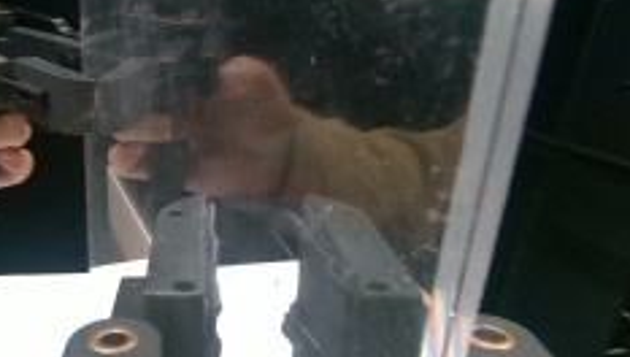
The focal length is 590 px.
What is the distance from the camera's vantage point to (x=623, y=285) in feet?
5.348

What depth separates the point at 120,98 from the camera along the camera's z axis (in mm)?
196

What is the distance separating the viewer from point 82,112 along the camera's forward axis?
0.228m

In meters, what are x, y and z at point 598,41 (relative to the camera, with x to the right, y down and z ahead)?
(0.720, -0.351, 1.687)

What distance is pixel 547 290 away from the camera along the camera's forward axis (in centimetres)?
172.9

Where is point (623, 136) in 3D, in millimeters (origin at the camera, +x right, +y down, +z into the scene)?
(784, -105, 1686)

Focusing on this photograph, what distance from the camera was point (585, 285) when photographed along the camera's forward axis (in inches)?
65.99

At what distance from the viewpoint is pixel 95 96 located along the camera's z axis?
223 mm

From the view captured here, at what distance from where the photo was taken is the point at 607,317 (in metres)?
1.658

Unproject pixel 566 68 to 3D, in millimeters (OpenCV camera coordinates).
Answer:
(608, -268, 1594)

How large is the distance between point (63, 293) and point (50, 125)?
1.240ft

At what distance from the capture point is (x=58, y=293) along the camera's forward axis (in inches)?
21.73

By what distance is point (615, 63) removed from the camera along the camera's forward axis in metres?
1.675
